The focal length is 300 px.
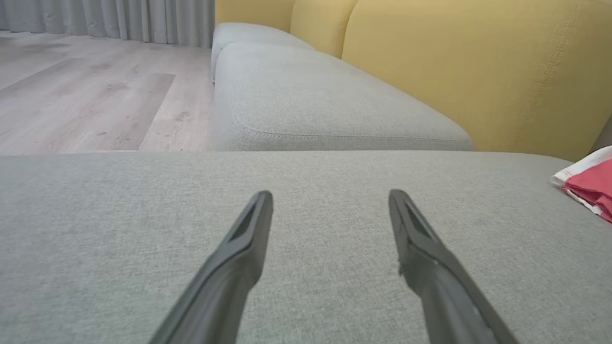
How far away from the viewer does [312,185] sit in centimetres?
27.2

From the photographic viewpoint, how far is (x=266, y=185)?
0.264 meters

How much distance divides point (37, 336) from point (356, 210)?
0.195 meters

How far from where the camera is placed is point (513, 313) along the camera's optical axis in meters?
0.163

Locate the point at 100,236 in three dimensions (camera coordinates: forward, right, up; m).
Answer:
(0.185, -0.124, -0.039)

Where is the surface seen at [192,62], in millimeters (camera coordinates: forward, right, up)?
(2526, -929, 908)

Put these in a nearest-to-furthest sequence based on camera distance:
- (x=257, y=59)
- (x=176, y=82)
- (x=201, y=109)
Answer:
(x=257, y=59)
(x=201, y=109)
(x=176, y=82)

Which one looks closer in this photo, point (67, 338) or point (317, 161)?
point (67, 338)

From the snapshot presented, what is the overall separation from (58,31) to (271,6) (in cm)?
211.1

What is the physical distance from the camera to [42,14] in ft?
9.130

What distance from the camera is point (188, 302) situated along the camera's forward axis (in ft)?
0.213

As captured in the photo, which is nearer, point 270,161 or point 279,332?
point 279,332

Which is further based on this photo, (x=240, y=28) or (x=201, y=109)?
(x=240, y=28)

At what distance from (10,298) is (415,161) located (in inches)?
14.16

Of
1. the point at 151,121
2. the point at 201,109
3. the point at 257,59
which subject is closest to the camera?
the point at 257,59

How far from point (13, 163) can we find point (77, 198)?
103 millimetres

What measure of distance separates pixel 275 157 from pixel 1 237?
21.7 cm

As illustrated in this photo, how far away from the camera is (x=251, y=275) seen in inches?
3.23

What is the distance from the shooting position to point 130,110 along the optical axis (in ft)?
4.595

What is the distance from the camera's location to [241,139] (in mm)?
518

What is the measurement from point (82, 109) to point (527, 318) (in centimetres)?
166.3

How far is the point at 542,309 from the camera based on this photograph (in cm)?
16.8

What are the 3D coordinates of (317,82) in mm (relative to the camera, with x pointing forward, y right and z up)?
(734, 29, 221)
